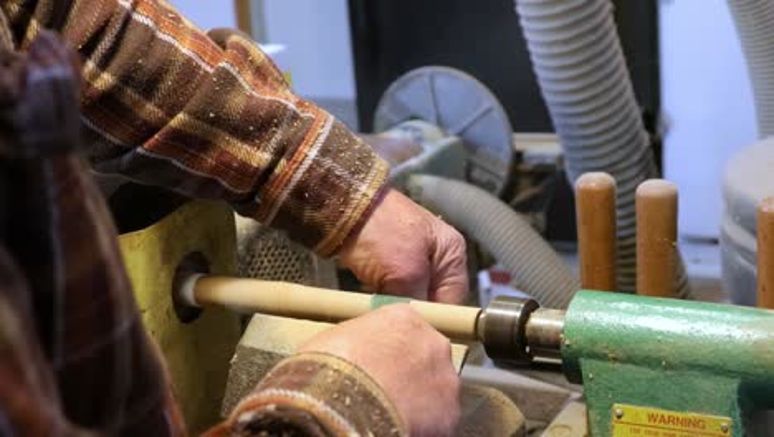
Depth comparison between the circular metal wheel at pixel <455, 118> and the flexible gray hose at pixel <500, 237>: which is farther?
the circular metal wheel

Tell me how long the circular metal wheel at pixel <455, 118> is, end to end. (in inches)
9.4 in

